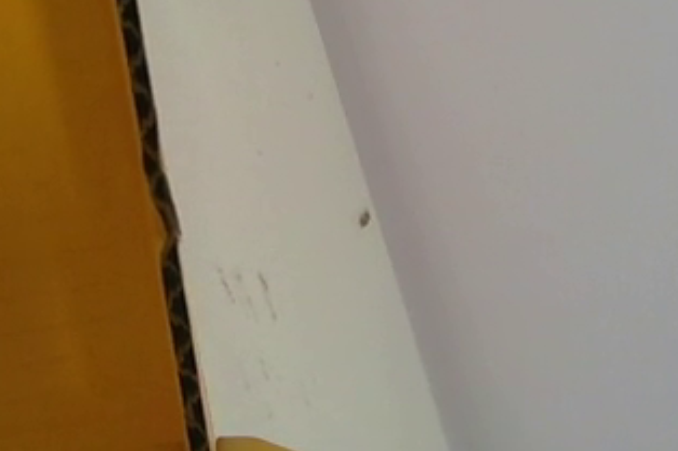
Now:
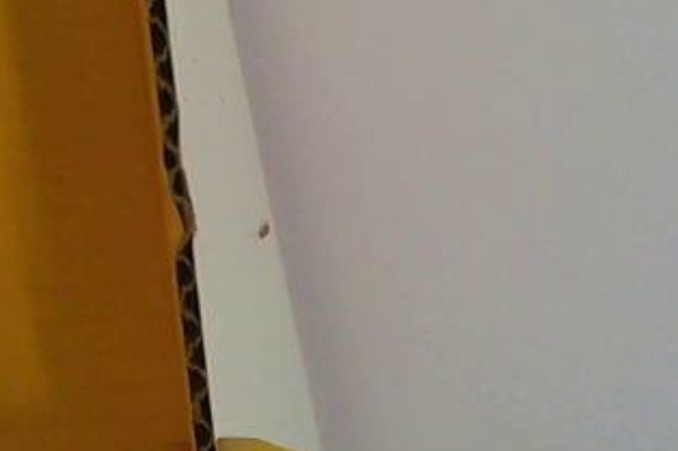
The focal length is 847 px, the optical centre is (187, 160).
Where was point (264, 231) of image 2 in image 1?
[365, 220]
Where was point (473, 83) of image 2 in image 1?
[571, 57]
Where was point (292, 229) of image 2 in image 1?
[398, 218]
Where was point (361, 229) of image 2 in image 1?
[463, 212]
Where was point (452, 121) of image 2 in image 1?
[550, 98]
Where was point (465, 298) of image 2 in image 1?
[577, 276]
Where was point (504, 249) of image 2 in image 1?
[615, 224]
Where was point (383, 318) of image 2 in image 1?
[492, 298]
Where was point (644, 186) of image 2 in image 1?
out of view
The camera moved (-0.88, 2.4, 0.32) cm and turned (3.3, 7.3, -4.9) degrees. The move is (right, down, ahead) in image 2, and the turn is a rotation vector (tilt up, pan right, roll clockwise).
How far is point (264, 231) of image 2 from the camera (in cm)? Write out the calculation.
Match in image 1: (365, 220)
Lens distortion: small
Without the rotation = (365, 220) rotated by (-3.3, -7.3, 4.9) degrees = (248, 278)
Shift in y = 278 - 231 = 47 px
Pixels from centre = 278 - 160 = 118 px
Depth = (focal length * move down - pixels from centre * move ahead) / shift = (847 * 2.4 - 118 * 0.32) / 47 = (2032.8 - 37.76) / 47 = 1995.04 / 47 = 42.4 cm
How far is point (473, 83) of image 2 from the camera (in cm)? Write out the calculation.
Match in image 1: (571, 57)
Lens distortion: small
Without the rotation = (571, 57) rotated by (-3.3, -7.3, 4.9) degrees = (451, 137)
Shift in y = 137 - 83 = 54 px
Pixels from centre = 137 - 160 = -23 px
Depth = (focal length * move down - pixels from centre * move ahead) / shift = (847 * 2.4 - (-23) * 0.32) / 54 = (2032.8 - (-7.36)) / 54 = 2040.16 / 54 = 37.8 cm
